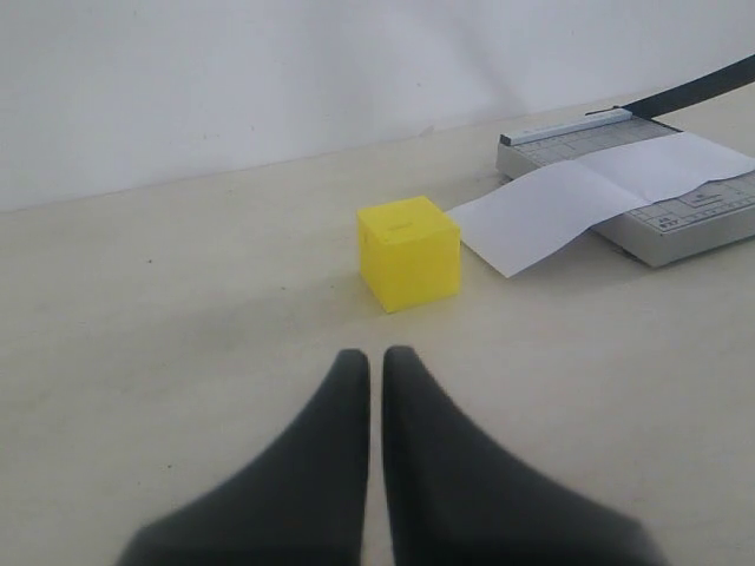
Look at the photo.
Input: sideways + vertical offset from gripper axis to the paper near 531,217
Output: Right by 14.4 cm, down by 6.8 cm
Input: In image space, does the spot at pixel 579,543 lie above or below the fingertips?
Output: Below
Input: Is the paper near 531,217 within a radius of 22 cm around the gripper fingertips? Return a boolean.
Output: False
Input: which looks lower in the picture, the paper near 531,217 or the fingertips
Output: The fingertips
